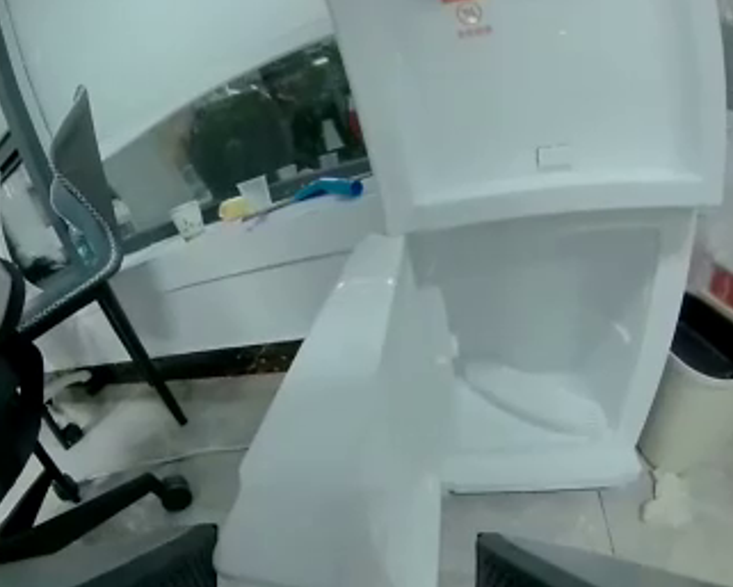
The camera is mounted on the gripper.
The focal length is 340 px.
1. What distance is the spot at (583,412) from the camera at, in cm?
41.0
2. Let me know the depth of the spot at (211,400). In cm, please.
80.8
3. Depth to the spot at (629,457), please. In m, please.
0.377
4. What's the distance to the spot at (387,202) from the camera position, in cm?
28.3
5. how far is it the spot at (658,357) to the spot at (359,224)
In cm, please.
52.1
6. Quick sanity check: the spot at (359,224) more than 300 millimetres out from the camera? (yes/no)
Yes
